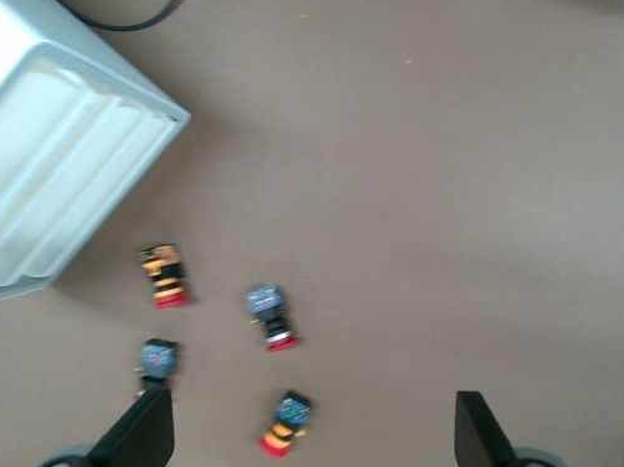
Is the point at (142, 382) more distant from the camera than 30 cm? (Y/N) Y.
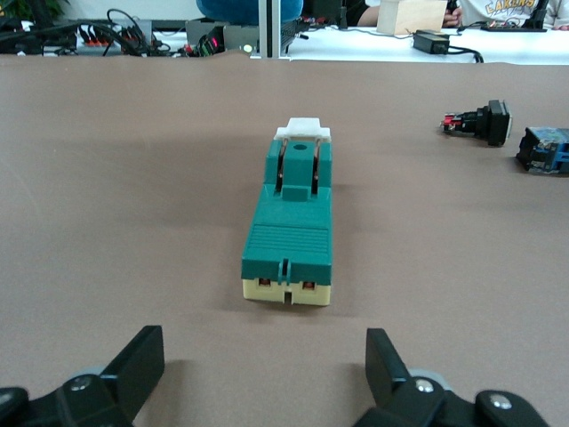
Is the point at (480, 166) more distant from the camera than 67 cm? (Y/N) N.
